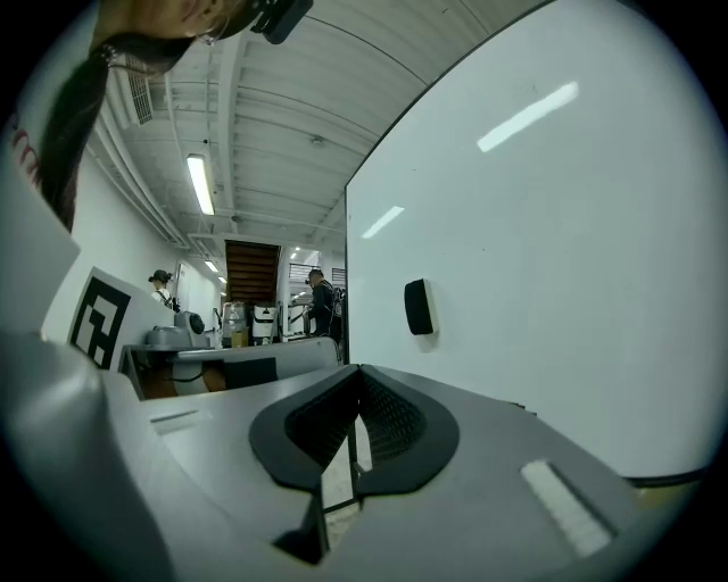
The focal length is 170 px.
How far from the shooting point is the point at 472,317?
10.06 inches

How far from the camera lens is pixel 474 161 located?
238mm

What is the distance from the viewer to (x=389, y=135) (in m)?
0.451

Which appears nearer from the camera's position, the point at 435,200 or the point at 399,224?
the point at 435,200

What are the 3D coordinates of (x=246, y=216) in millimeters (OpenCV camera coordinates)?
(-1969, -1182, 2392)

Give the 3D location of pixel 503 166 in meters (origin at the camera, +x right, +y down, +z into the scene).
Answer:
(0.222, -0.195, 0.197)

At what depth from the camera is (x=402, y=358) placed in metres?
0.392

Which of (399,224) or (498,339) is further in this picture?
(399,224)

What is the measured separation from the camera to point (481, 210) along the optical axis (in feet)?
0.788

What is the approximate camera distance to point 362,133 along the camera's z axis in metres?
1.387

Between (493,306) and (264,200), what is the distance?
9.806 ft

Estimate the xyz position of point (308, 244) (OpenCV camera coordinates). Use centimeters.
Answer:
(-121.8, -92.6, 354.3)

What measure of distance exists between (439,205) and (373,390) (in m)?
0.352

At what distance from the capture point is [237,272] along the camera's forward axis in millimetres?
3379

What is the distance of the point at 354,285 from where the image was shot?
2.027ft

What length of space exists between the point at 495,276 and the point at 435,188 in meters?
0.224

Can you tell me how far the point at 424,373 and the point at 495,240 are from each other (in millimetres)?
285

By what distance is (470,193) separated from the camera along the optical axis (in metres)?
0.255

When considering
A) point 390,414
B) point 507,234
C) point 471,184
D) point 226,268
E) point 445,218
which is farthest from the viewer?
point 226,268

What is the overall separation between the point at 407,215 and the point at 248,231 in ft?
11.331

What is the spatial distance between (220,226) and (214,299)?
7.904 feet

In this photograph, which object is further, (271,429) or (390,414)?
(390,414)

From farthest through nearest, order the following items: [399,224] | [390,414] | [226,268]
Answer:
[226,268] → [399,224] → [390,414]
